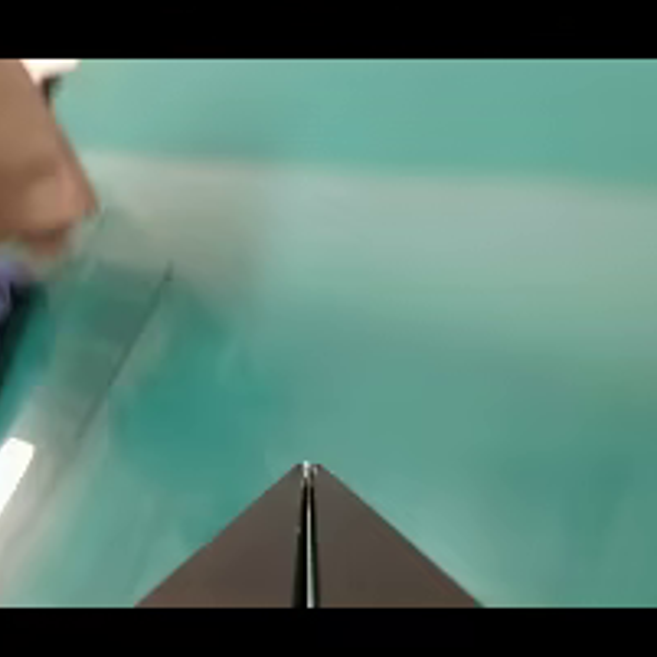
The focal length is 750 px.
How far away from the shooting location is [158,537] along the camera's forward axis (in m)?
0.594

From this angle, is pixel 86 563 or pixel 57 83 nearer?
pixel 86 563

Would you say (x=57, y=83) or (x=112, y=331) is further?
(x=57, y=83)

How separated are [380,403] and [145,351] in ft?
0.815

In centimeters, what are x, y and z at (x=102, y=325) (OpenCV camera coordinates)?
(-22.7, -0.4, 74.2)

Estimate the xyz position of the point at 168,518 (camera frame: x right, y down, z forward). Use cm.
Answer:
(-13.1, 15.6, 60.0)

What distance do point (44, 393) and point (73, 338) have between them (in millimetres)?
64

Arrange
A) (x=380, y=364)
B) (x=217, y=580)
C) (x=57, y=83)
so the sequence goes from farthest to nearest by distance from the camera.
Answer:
(x=57, y=83), (x=380, y=364), (x=217, y=580)

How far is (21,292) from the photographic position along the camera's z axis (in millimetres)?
815

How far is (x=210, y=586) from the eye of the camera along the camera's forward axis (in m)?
0.106

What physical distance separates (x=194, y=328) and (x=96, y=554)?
0.219m

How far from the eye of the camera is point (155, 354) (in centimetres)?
69.4

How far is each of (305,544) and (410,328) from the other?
46.4 cm

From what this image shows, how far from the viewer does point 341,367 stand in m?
0.609

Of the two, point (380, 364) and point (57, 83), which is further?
point (57, 83)

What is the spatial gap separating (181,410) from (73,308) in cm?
20.5

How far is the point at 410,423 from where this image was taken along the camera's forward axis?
0.564 metres

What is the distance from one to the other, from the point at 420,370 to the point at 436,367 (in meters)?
0.013

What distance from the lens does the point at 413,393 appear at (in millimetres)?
575

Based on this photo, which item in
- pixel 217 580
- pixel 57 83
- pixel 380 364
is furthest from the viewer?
pixel 57 83

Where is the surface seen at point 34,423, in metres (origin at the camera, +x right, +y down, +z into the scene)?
(-0.289, 0.093, 0.713)

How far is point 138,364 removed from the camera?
0.696 m

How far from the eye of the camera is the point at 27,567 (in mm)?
623
